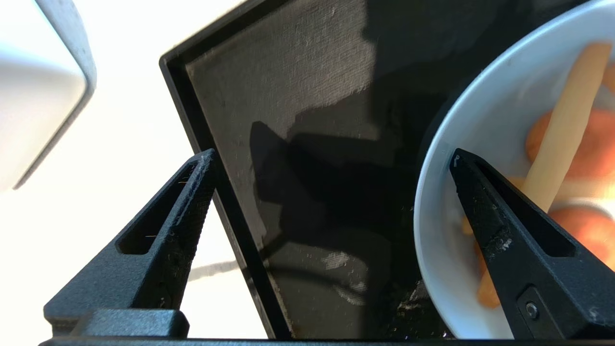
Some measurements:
Input: please estimate depth for the spot at (170, 209)
(in inches) Number only.
Output: 3.8
Input: Check the photo: how much farther is the spot at (367, 194) than the spot at (566, 325)? (in inches) Number only.
Output: 3.5
Input: Checking: how far is the spot at (252, 196) from my camera right now? (in inches) Number only.
Output: 6.8
Input: The spot at (255, 276) is how far from the camera? (in inches) Number only.
Output: 6.7
Input: How far off is the spot at (326, 244) from whoever took this picture? (in inches) Number only.
Output: 6.5
